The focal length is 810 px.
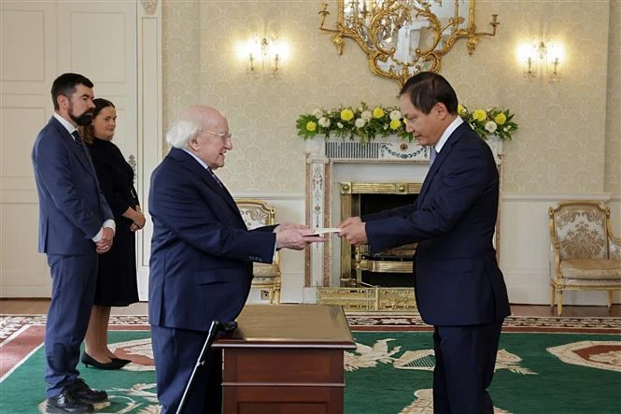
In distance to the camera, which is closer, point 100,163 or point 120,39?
point 100,163

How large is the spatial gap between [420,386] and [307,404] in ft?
8.18

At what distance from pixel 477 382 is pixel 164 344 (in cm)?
122

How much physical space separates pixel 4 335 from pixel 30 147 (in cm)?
244

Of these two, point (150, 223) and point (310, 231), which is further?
point (150, 223)

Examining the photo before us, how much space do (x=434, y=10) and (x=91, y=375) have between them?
4991 mm

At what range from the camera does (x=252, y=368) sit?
2689mm

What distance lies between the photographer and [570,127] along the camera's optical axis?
322 inches

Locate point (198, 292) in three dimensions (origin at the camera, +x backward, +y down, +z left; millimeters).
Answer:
(-3070, 324, 422)

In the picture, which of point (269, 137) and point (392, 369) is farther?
point (269, 137)

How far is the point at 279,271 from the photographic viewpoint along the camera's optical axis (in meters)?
7.74

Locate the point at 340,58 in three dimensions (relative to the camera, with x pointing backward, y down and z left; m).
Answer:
(-8.18, -1.49, -0.30)

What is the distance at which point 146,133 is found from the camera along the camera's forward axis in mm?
8273

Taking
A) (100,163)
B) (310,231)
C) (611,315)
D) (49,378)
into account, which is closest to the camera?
(310,231)

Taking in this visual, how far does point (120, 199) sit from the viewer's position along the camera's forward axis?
545 cm

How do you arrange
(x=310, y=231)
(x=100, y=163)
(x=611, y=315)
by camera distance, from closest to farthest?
(x=310, y=231) < (x=100, y=163) < (x=611, y=315)

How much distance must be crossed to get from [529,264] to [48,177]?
5396mm

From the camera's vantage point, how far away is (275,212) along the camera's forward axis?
27.0 feet

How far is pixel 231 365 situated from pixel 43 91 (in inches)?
250

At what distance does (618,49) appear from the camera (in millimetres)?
8328

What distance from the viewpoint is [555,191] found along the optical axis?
8242 mm

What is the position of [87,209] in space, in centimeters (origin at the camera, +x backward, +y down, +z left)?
(-439, 2, 120)

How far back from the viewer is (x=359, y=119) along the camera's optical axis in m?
7.87
